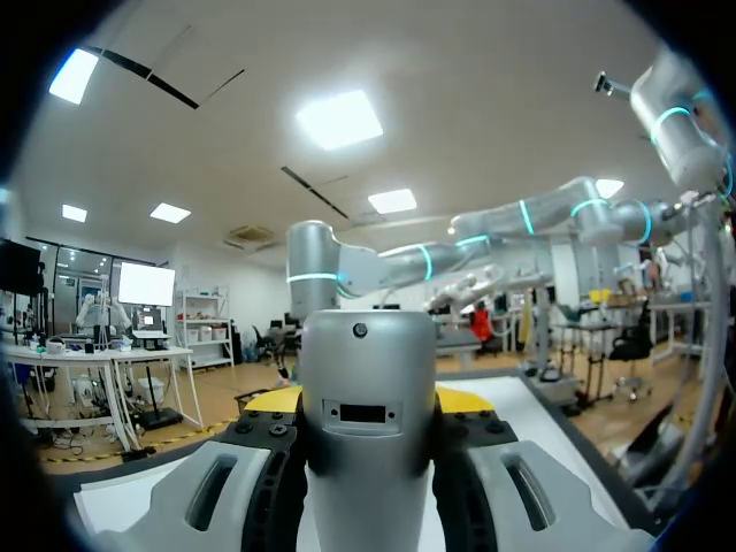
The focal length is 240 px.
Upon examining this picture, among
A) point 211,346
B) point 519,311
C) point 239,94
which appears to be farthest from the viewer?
point 519,311

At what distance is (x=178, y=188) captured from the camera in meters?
2.200

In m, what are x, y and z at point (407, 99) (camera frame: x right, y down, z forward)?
(0.282, -1.534, 1.582)

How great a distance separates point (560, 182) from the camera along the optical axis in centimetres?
256.3

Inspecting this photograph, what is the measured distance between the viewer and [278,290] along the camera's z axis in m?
6.161

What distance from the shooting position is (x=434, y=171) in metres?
2.720

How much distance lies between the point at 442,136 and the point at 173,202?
11.822 ft

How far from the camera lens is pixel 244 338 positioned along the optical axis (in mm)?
4994

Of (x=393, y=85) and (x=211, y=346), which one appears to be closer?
(x=393, y=85)

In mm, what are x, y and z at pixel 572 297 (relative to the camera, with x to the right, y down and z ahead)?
(4476, 291, 4155)

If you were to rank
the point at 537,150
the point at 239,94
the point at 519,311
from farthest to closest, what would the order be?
the point at 519,311
the point at 537,150
the point at 239,94

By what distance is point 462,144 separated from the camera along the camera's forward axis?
214.5 centimetres

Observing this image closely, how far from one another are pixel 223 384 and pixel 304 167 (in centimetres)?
324.1

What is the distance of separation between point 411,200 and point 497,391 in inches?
128.92

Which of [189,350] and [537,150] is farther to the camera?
[537,150]

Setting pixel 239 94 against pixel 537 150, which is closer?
pixel 239 94

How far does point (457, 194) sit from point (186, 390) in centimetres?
481.9

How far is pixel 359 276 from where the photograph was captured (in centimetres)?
53.6

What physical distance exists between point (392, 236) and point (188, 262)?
429.7cm

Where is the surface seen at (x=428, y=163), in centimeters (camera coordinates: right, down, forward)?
(63.8, -140.5, 254.7)

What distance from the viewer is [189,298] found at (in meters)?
3.934

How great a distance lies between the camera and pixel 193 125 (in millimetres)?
1387

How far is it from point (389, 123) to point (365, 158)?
57.9 cm
